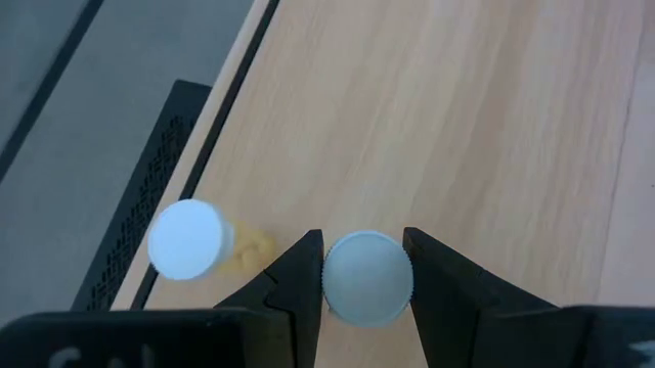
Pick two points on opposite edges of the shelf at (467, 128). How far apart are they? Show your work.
Actual size ≈ 24.5 cm
Endpoints: (217, 82), (620, 157)
Size in pixels = sqrt((620 - 217)^2 + (157 - 82)^2) = 410 px
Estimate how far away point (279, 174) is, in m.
0.176
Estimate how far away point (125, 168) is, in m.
1.234
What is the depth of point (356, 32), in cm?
19.2
